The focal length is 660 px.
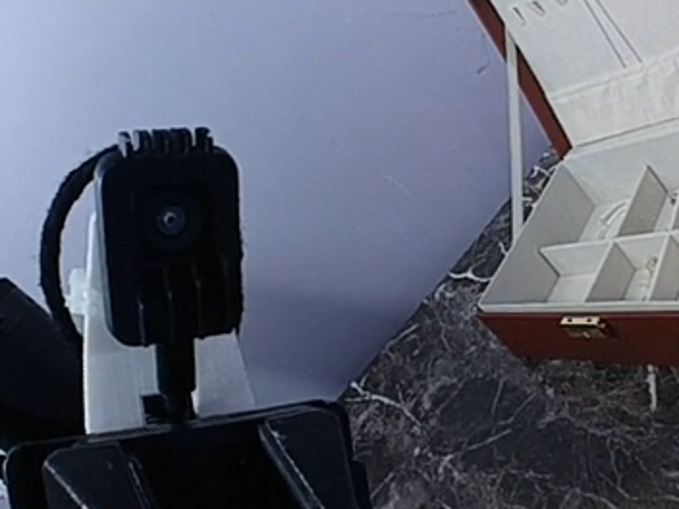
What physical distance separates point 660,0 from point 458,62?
0.36 m

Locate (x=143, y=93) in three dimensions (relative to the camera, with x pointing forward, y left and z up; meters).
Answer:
(0.670, 0.209, 0.172)

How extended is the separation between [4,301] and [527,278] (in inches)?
16.25

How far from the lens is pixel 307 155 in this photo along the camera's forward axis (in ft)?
2.39

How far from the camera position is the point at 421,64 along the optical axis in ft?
2.47

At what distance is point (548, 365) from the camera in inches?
19.49

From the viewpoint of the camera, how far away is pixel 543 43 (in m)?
0.53

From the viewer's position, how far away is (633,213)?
0.48 meters

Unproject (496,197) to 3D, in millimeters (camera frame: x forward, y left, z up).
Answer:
(801, -195, 69)

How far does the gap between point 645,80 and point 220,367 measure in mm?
433

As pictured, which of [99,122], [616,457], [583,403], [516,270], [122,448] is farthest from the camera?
[99,122]

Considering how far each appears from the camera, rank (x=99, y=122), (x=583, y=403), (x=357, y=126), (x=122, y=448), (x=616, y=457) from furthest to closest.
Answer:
1. (x=357, y=126)
2. (x=99, y=122)
3. (x=583, y=403)
4. (x=616, y=457)
5. (x=122, y=448)

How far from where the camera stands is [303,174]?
0.73 metres

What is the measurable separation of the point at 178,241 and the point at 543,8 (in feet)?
1.47

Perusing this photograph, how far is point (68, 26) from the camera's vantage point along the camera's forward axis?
0.64m

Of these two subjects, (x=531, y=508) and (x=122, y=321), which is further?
(x=531, y=508)

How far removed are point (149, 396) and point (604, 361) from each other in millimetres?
363

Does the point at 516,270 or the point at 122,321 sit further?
the point at 516,270

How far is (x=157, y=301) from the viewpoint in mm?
166

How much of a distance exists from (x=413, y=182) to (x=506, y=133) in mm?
140

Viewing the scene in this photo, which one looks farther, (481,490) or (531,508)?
(481,490)

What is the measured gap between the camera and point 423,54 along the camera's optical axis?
2.469 feet

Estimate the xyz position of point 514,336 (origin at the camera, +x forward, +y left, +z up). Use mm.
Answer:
(502, -136, -64)
